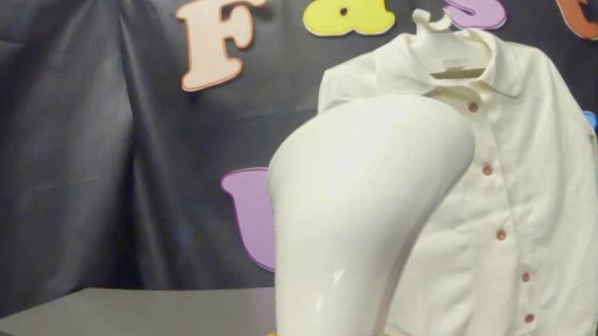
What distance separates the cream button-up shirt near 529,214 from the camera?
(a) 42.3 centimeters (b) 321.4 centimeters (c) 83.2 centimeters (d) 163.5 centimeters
(a)
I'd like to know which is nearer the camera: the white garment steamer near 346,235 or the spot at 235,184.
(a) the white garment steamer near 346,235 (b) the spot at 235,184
(a)
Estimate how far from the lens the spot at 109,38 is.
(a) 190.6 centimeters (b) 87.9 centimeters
(b)
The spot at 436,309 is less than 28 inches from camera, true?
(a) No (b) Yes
(b)
